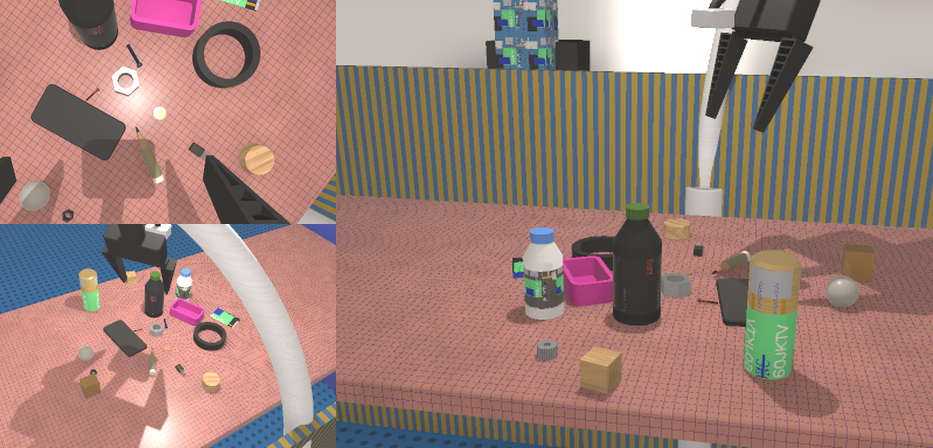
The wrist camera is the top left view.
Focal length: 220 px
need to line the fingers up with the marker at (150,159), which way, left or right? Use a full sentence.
In the photo, the marker at (150,159) is found to the right of the gripper.
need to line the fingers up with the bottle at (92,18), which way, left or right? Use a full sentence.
In the photo, the bottle at (92,18) is found to the left of the gripper.
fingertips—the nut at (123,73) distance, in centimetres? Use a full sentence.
Measured from the fingertips, the nut at (123,73) is 23.4 cm away.
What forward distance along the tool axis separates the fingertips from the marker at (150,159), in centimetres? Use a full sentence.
To be level with the marker at (150,159), the gripper must still advance 18.7 cm.
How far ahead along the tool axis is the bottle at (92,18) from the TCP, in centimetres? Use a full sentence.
In the gripper's forward direction, the gap from the tips to the bottle at (92,18) measures 16.7 cm.
